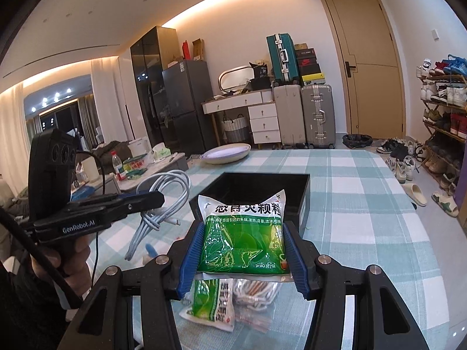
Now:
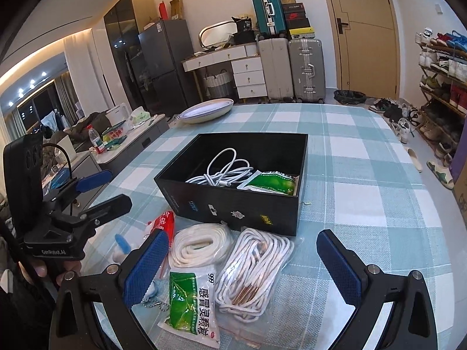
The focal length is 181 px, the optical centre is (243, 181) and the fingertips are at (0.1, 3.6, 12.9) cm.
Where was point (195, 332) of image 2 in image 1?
[213, 319]
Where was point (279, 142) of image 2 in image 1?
[287, 180]
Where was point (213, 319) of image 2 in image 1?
[230, 307]
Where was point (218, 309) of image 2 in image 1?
[234, 299]
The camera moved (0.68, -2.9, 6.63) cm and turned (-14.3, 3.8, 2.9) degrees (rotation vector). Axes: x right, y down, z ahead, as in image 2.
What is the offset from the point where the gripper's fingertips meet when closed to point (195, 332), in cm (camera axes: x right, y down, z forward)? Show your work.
In image 1: (213, 319)
Lens distortion: too large to triangulate
Depth by eye ≈ 11.8 cm
Right of the camera ≈ -4.4 cm
Down from the camera ≈ 14.0 cm
From the fingertips = (right, down, depth) − fingertips = (-4.4, 14.0, 11.8) − (0.1, 3.6, 12.9) = (-4.5, 10.4, -1.1) cm
Between the fingers? no
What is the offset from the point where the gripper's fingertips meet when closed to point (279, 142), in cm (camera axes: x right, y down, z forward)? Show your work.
In image 1: (287, 180)
Lens distortion: too large to triangulate
Depth by eye ≈ 24.5 cm
Right of the camera ≈ 5.1 cm
Down from the camera ≈ -5.5 cm
From the fingertips = (right, down, depth) − fingertips = (5.1, -5.5, 24.5) − (0.1, 3.6, 12.9) = (5.0, -9.1, 11.6) cm
Between the fingers? no
